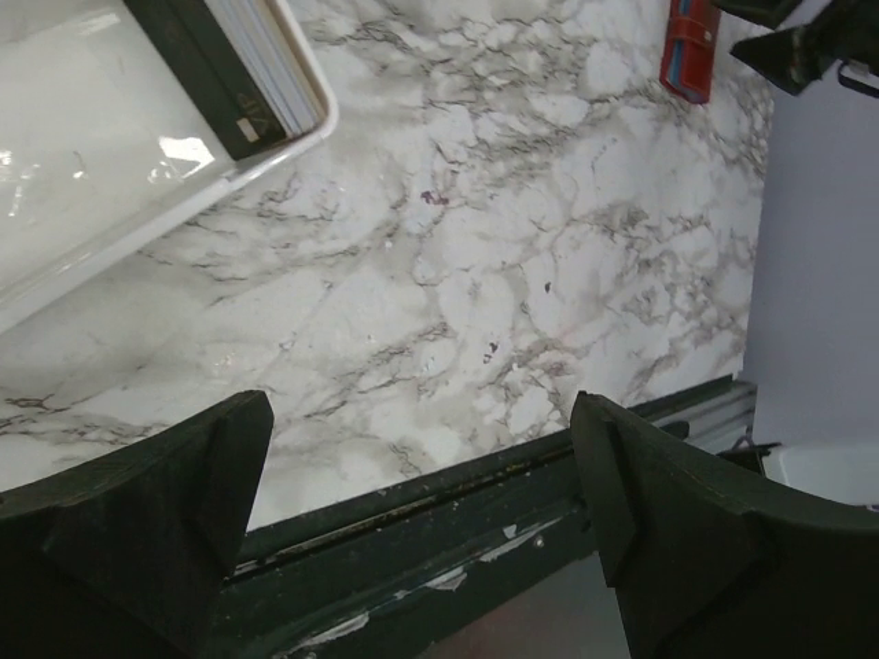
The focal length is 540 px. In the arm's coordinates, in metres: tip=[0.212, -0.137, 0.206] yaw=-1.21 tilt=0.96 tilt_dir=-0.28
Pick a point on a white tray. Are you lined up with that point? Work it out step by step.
White tray: pixel (52, 275)
Where the gripper would land if it went straight down: (202, 327)
Error right in the picture: about -0.068 m
Error up in the picture: about 0.032 m
Picture right, in the arm's axes = (cos(yaw), sin(yaw)) = (cos(-1.21), sin(-1.21)) = (0.353, -0.936)
Picture up, in the arm's axes = (-sin(yaw), cos(yaw)) = (0.936, 0.353)
Move = error right * picture right + error up * picture up = -0.068 * (0.353, -0.936) + 0.032 * (0.936, 0.353) = (0.006, 0.075) m
New position = tip + move = (0.212, -0.137) + (0.006, 0.075) = (0.218, -0.062) m
Distance to move = sqrt(0.006^2 + 0.075^2) = 0.075 m
Lined up (within 0.02 m)? 0.075 >= 0.02, so no
